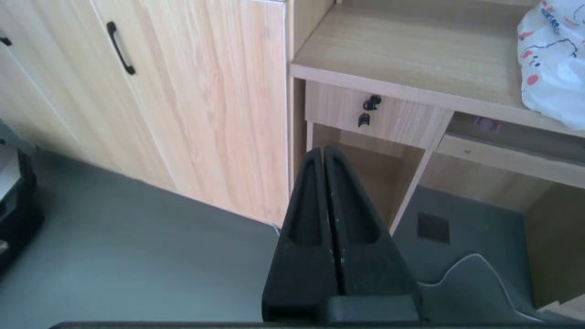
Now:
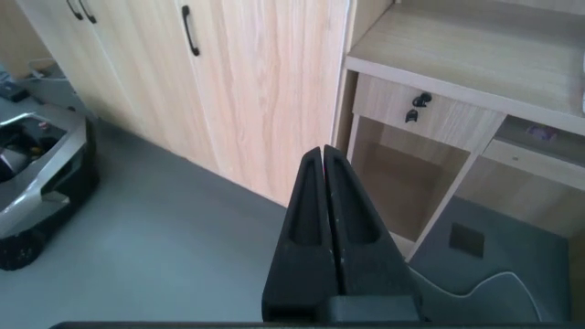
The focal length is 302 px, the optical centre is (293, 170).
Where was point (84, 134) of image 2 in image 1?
[18, 169]
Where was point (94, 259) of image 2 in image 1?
[45, 306]
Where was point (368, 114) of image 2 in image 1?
[321, 121]
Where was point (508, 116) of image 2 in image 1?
[456, 112]
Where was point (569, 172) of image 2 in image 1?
[516, 160]
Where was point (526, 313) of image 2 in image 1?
[494, 292]
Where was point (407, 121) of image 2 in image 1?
[360, 125]
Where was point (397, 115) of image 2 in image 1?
[349, 120]
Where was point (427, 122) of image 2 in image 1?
[380, 124]
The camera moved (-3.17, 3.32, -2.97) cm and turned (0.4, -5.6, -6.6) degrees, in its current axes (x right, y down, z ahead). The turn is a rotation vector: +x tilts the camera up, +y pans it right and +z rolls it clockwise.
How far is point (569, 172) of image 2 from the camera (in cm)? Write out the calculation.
Match in image 1: (516, 160)
Lens distortion: small
Without the rotation = (516, 160) rotated by (-0.4, 5.6, 6.6) degrees = (565, 191)
Shift in y = 191 − 172 = 19 px
Pixels from centre = 191 − 170 = 21 px
Depth = (focal length × move down − pixels from centre × move ahead) / shift = (302 × 3.32 − 21 × (-2.97)) / 19 = (1002.64 − (-62.37)) / 19 = 1065.01 / 19 = 56.1 cm
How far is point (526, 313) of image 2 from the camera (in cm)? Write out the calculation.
Match in image 1: (494, 292)
Lens distortion: small
Without the rotation = (494, 292) rotated by (-0.4, 5.6, 6.6) degrees = (523, 329)
Shift in y = 329 − 313 = 16 px
Pixels from centre = 329 − 170 = 159 px
Depth = (focal length × move down − pixels from centre × move ahead) / shift = (302 × 3.32 − 159 × (-2.97)) / 16 = (1002.64 − (-472.23)) / 16 = 1474.87 / 16 = 92.2 cm
